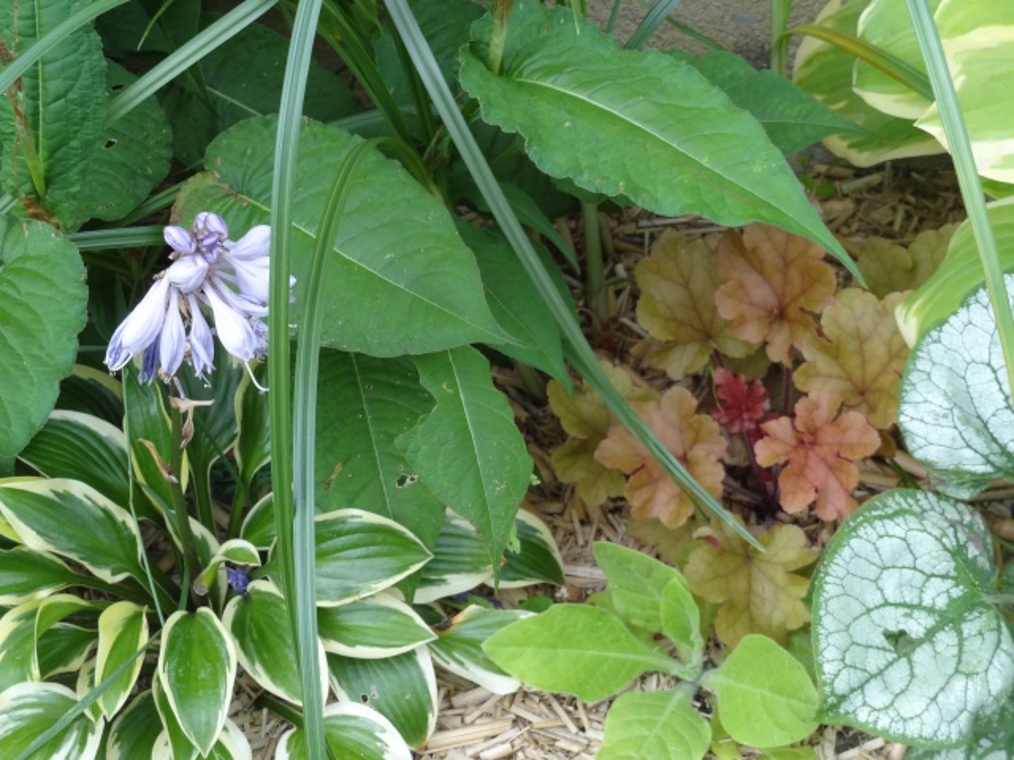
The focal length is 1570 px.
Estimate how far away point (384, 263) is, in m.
0.653
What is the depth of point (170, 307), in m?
0.576
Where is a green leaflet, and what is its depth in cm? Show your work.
Location: (362, 247)
Edges: (216, 140), (498, 342)
Size in the image = √((498 - 216)² + (342 - 140)²) = 347 px
Physical size ≈ 14.4 cm
Distance = focal length · physical size / size in the image = 1570 · 14.4 / 347 = 65.2 cm
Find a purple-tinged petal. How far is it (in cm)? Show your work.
Location: (138, 326)
Edges: (110, 369), (168, 281)
Size in the image = √((168 - 110)² + (369 - 281)²) = 105 px
Physical size ≈ 3.9 cm
Distance = focal length · physical size / size in the image = 1570 · 3.9 / 105 = 58.3 cm
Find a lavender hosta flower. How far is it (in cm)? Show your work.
Location: (195, 292)
Edges: (116, 369), (268, 227)
Size in the image = √((268 - 116)² + (369 - 227)²) = 208 px
Physical size ≈ 7.7 cm
Distance = focal length · physical size / size in the image = 1570 · 7.7 / 208 = 58.1 cm
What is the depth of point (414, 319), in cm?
64.1
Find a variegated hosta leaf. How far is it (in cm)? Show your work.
Location: (197, 673)
Edges: (192, 613), (205, 754)
Size in the image = √((205 - 192)² + (754 - 613)²) = 142 px
Physical size ≈ 6.2 cm
Distance = focal length · physical size / size in the image = 1570 · 6.2 / 142 = 68.5 cm
